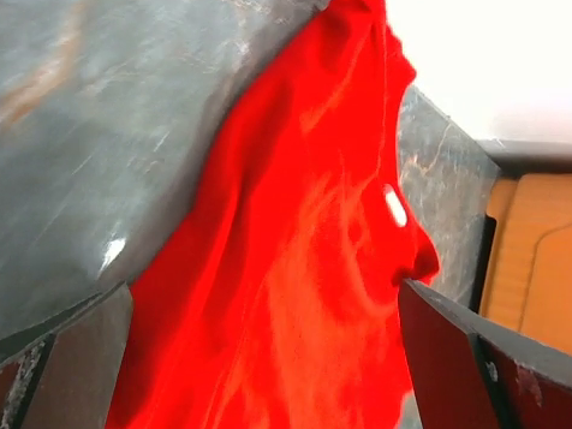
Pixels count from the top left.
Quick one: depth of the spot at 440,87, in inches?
14.0in
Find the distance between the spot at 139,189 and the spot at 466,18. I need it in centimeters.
19.0cm
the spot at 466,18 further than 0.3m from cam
no
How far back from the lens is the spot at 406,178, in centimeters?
34.7cm
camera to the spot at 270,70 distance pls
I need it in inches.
7.6in
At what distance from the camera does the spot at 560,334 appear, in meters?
0.506m
